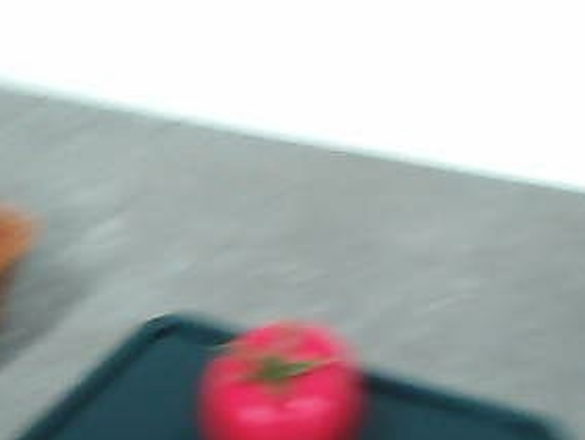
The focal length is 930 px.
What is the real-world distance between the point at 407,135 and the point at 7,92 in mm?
416

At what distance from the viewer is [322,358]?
1.455 feet

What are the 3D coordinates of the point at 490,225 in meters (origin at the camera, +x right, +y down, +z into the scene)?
(0.145, 0.004, 0.688)

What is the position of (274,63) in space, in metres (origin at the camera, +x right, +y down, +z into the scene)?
(-0.015, -0.131, 0.800)

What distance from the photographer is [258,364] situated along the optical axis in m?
0.444

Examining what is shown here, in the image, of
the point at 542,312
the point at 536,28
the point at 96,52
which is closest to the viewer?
the point at 542,312

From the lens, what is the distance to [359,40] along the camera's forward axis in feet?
2.483

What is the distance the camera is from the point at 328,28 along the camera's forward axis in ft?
2.503

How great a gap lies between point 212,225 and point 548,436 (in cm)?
31.1

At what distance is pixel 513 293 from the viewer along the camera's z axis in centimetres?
61.1

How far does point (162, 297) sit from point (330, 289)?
0.112m

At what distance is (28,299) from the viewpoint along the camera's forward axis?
24.49 inches

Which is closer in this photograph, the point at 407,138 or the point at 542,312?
the point at 542,312

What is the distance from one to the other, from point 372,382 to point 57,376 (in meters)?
0.186

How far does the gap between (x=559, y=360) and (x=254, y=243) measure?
0.234m

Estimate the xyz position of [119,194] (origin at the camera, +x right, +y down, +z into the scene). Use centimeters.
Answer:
(-13.8, -2.0, 74.8)

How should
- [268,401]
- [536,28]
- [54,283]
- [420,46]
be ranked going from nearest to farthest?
[268,401] < [54,283] < [536,28] < [420,46]

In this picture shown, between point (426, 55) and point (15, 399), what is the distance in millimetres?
406

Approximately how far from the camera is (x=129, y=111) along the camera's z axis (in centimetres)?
89.0

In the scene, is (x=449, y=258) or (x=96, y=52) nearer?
(x=449, y=258)

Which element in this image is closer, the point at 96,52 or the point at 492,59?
the point at 492,59

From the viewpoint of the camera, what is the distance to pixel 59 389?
0.540 metres

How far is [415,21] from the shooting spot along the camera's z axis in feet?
2.392
